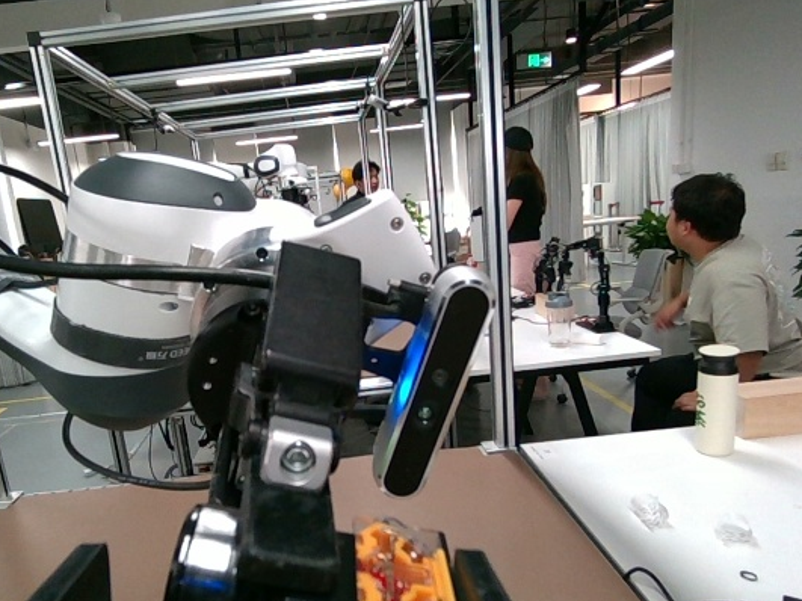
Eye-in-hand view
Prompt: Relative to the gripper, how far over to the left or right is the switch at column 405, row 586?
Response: 3.0 cm right

